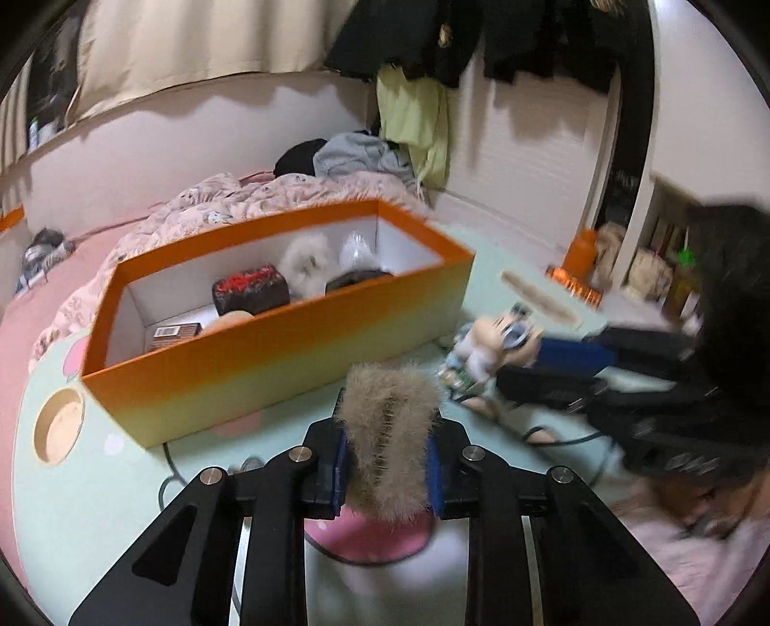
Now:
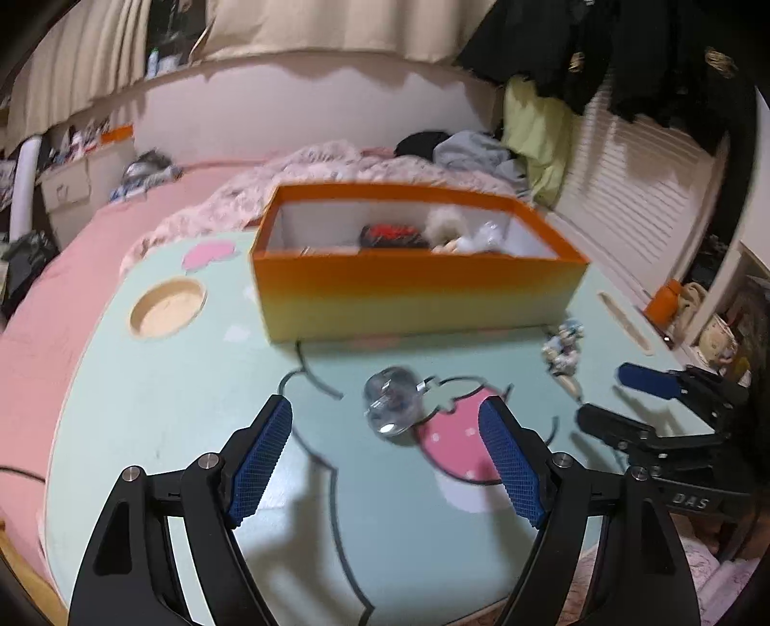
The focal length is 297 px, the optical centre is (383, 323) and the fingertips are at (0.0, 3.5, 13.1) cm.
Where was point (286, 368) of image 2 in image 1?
[161, 476]
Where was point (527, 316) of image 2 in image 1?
[416, 336]
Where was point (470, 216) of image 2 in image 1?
[333, 233]
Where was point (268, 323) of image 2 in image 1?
[130, 433]
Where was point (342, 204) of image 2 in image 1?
[195, 261]
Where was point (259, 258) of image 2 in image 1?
[88, 376]
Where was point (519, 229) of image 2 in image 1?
[391, 233]
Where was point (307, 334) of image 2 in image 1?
[170, 433]
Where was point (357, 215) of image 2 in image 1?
[212, 268]
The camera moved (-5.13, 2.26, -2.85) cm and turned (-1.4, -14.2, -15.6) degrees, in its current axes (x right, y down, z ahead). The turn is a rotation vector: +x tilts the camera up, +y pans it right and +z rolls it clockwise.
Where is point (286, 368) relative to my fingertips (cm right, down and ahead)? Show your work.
Same point in image 1: (161, 476)
Lens distortion: too large to triangulate
Depth ≈ 17.8 cm
Right of the camera ≈ -6.1 cm
Down from the camera ≈ 2.9 cm
From the fingertips = (right, down, depth) - fingertips = (-6.1, 2.9, 17.8) - (0.0, 3.5, 13.1) = (-6.1, -0.6, 4.7) cm
Between the fingers? no
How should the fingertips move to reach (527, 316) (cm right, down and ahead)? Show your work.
Same point in image 1: (416, 336)
Lens distortion: too large to triangulate
Depth ≈ 21.9 cm
Right of the camera ≈ 11.6 cm
Down from the camera ≈ -0.5 cm
From the fingertips = (right, down, depth) - fingertips = (11.6, -0.5, 21.9) - (0.0, 3.5, 13.1) = (11.6, -4.0, 8.8) cm
Between the fingers? no
